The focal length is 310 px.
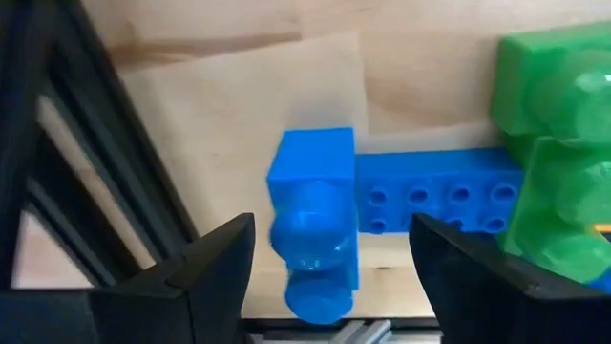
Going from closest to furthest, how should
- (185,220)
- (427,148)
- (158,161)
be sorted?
(427,148)
(158,161)
(185,220)

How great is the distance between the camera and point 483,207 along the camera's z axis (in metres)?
0.12

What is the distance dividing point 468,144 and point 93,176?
18.2 centimetres

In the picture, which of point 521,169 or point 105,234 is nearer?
point 521,169

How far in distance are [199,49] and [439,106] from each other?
10.1 cm

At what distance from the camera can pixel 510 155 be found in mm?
124

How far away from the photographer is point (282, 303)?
8.65 inches

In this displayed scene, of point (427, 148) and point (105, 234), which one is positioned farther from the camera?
point (105, 234)

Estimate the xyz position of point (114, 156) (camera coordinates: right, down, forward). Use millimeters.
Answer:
(-89, -9, 141)

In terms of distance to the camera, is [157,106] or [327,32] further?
[157,106]

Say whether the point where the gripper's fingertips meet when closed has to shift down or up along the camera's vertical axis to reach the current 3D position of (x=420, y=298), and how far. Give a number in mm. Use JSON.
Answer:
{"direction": "down", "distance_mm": 60}

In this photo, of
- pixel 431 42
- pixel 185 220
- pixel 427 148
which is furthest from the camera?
pixel 185 220

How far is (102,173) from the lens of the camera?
0.470 ft

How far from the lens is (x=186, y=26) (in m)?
0.12

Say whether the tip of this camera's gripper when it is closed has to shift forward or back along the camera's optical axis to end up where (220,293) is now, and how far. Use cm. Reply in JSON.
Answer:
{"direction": "back", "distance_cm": 3.7}

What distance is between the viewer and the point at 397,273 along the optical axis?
0.19 meters

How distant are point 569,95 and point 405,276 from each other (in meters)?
0.13

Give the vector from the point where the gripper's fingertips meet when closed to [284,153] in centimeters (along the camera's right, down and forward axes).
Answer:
(-1.9, -2.7, 1.1)

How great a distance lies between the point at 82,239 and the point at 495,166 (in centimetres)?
21.0

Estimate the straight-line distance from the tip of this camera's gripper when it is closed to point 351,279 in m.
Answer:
0.02

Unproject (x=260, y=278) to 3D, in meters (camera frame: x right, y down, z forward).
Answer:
(-0.032, 0.069, 0.207)

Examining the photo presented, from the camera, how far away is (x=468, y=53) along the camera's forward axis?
11.3 centimetres

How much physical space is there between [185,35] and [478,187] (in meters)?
0.13

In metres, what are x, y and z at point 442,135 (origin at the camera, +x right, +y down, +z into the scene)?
(0.058, -0.017, 0.133)

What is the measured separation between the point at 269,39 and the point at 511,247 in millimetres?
132

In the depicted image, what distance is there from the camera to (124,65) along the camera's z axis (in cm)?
13.4

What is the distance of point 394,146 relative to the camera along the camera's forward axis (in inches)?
5.46
